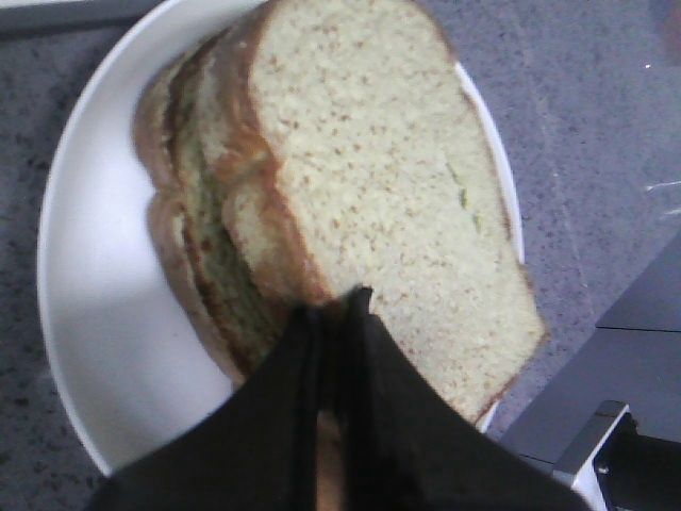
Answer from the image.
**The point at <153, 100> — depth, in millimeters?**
About 134 millimeters.

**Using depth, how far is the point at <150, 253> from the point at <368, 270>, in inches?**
About 2.4 inches.

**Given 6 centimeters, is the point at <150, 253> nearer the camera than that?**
No.

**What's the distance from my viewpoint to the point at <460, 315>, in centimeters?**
About 15.4 centimeters.

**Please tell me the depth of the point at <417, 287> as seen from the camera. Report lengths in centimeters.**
About 14.3 centimeters.

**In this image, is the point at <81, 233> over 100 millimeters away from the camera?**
Yes.

